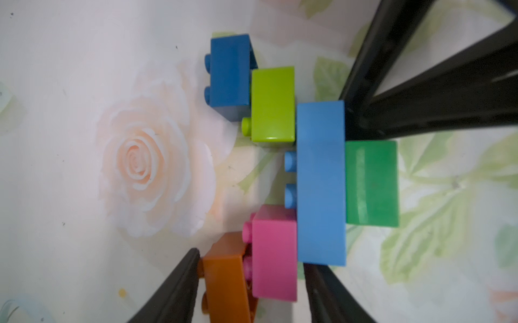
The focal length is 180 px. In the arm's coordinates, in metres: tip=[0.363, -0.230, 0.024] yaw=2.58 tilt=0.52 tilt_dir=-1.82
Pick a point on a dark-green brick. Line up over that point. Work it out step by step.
Dark-green brick: at (371, 183)
Spot straight below the gripper: (253, 258)
Gap right in the image ≈ 0.052 m
Gap up in the image ≈ 0.038 m
Image right, in the arm's axes = (cos(yaw), sin(yaw)) = (cos(2.58), sin(2.58)) = (-0.846, 0.533)
Image up, in the arm's axes = (-sin(yaw), cos(yaw)) = (-0.533, -0.846)
Move = gap right × image right + gap up × image up = 0.052 × (-0.846, 0.533) + 0.038 × (-0.533, -0.846) = (-0.064, -0.004) m
Goal = tip + move = (0.363, -0.230) + (-0.064, -0.004) = (0.299, -0.234) m
Length of the move = √((-0.064)² + (-0.004)²) = 0.064 m
Already lined up (within 0.02 m)? 0.064 ≥ 0.02, so no
